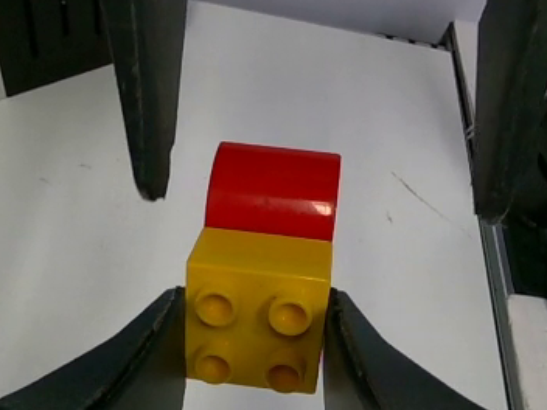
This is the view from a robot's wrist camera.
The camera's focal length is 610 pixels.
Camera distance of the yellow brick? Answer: 133 mm
